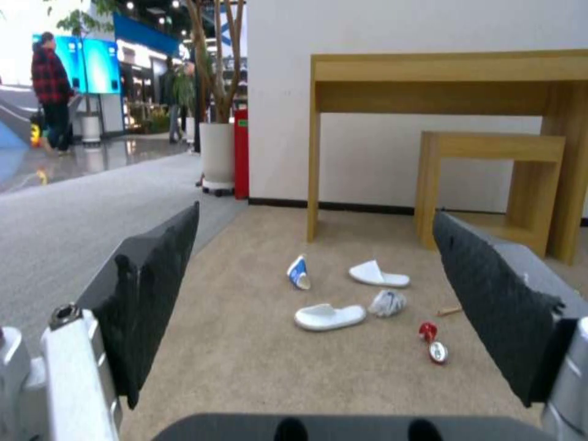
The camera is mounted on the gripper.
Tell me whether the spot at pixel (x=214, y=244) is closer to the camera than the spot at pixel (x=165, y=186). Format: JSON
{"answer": true}
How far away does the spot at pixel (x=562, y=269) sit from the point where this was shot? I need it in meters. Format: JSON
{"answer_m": 1.33}
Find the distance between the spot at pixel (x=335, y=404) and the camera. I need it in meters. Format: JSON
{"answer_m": 0.71}
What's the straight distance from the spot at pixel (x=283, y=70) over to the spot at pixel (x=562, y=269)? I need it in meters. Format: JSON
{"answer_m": 1.75}
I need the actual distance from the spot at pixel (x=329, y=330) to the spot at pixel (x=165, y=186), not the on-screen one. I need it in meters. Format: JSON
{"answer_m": 2.33}
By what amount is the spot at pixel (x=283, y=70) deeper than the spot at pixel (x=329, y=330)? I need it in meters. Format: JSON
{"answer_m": 1.11}
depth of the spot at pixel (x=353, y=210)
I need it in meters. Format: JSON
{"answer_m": 2.13}
